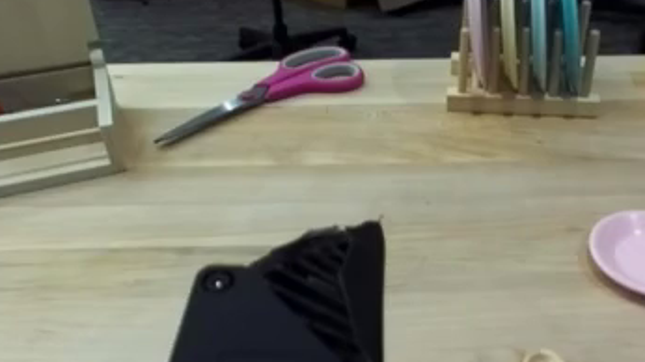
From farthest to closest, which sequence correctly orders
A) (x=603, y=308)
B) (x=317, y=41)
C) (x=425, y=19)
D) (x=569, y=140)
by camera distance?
(x=425, y=19), (x=317, y=41), (x=569, y=140), (x=603, y=308)

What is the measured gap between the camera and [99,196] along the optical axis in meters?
0.504

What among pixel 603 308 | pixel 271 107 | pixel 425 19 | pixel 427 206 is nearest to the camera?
pixel 603 308

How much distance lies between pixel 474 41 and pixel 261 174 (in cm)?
19.3

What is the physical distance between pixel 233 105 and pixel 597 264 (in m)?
0.325

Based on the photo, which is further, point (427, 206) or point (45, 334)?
point (427, 206)

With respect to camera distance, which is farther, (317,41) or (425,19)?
(425,19)

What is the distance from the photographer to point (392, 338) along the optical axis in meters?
0.375

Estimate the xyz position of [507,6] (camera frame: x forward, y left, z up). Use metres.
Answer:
(0.507, -0.141, 0.132)

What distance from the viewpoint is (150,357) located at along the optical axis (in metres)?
0.378

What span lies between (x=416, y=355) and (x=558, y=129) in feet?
0.859

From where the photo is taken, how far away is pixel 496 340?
1.207ft

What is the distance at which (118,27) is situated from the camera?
297.0 centimetres

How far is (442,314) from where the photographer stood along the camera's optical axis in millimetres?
387

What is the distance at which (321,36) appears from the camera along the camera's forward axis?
2.588 m

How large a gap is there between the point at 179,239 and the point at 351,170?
13.5 cm

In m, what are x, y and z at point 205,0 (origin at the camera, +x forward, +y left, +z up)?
(3.169, 0.522, 0.817)

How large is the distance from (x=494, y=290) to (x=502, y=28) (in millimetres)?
219

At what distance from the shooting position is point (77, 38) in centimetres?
57.5

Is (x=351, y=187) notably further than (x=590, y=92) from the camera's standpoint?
No

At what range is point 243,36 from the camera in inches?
104.26

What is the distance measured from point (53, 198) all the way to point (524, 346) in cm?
34.3

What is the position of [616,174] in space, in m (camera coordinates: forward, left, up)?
(0.484, -0.217, 0.005)
